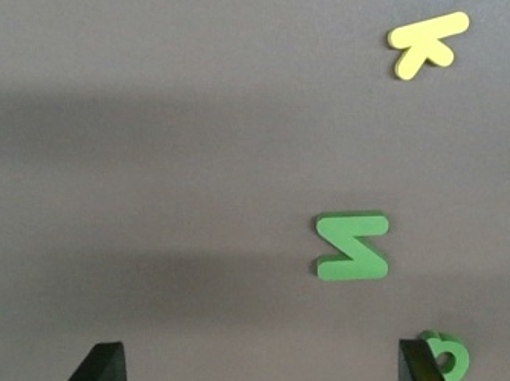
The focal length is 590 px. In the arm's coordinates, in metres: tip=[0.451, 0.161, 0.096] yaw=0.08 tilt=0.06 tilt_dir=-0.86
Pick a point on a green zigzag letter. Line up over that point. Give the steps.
Green zigzag letter: at (344, 230)
Going straight down, the gripper lands at: (265, 240)
Error right in the image ≈ 0.035 m
Error up in the image ≈ 0.005 m
Image right, in the arm's axes = (cos(yaw), sin(yaw)) = (cos(0.08), sin(0.08)) = (0.997, 0.080)
Image up, in the arm's axes = (-sin(yaw), cos(yaw)) = (-0.080, 0.997)
Move = error right × image right + error up × image up = 0.035 × (0.997, 0.080) + 0.005 × (-0.080, 0.997) = (0.034, 0.008) m
Goal = tip + move = (0.451, 0.161) + (0.034, 0.008) = (0.485, 0.169) m
Length of the move = √(0.034² + 0.008²) = 0.035 m
Already lined up (within 0.02 m)? 0.035 ≥ 0.02, so no
